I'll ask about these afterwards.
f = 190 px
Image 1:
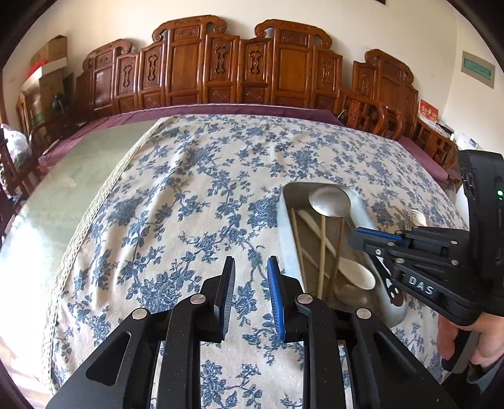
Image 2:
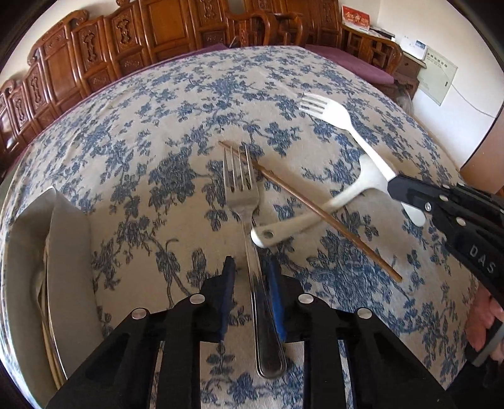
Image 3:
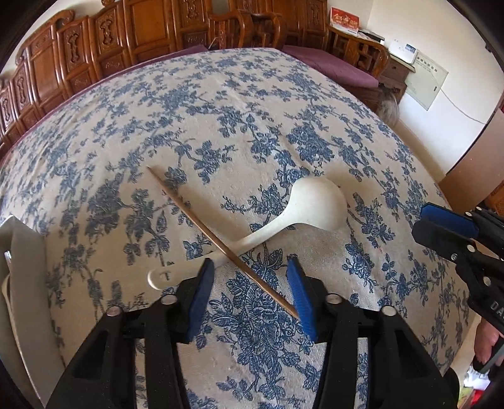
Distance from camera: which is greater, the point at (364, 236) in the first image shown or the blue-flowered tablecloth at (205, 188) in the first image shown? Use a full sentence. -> Of the two, the point at (364, 236) in the first image shown and the blue-flowered tablecloth at (205, 188) in the first image shown, the farther is the blue-flowered tablecloth at (205, 188) in the first image shown.
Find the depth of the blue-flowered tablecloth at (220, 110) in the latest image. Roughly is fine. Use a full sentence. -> The range from the camera to the blue-flowered tablecloth at (220, 110) in the latest image is 0.23 meters.
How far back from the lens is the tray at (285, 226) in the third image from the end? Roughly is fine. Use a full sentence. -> Along the camera's viewing axis, the tray at (285, 226) in the third image from the end is 0.22 meters out.
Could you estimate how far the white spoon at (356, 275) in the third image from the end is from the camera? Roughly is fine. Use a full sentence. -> Looking through the camera, the white spoon at (356, 275) in the third image from the end is about 0.21 meters away.
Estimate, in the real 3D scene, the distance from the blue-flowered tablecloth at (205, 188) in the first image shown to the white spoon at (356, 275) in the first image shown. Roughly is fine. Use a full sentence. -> The real-world distance between the blue-flowered tablecloth at (205, 188) in the first image shown and the white spoon at (356, 275) in the first image shown is approximately 0.27 meters.
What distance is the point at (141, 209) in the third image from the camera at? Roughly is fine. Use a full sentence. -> Measured from the camera, the point at (141, 209) in the third image is 0.15 meters away.
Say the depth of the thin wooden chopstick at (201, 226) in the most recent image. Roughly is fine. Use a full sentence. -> The camera sees the thin wooden chopstick at (201, 226) in the most recent image at a depth of 0.14 meters.
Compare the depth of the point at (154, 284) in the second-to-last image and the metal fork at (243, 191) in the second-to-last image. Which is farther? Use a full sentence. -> Of the pair the point at (154, 284) in the second-to-last image and the metal fork at (243, 191) in the second-to-last image, the one farther out is the metal fork at (243, 191) in the second-to-last image.
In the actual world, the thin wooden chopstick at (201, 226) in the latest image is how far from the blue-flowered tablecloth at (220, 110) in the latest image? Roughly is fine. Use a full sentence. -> Measured in 3D, the distance from the thin wooden chopstick at (201, 226) in the latest image to the blue-flowered tablecloth at (220, 110) in the latest image is 0.17 meters.
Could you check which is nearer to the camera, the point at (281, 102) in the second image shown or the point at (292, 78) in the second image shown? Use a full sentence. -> Between the point at (281, 102) in the second image shown and the point at (292, 78) in the second image shown, the one that comes first in depth is the point at (281, 102) in the second image shown.
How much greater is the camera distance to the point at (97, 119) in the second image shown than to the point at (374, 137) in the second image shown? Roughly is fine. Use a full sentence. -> The point at (97, 119) in the second image shown sits deeper in the scene than the point at (374, 137) in the second image shown, by 0.05 meters.
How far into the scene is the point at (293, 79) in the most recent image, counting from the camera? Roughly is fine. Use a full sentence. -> The camera sees the point at (293, 79) in the most recent image at a depth of 0.30 meters.
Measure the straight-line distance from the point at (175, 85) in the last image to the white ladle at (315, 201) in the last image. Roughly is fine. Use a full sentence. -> distance from the point at (175, 85) in the last image to the white ladle at (315, 201) in the last image is roughly 0.31 meters
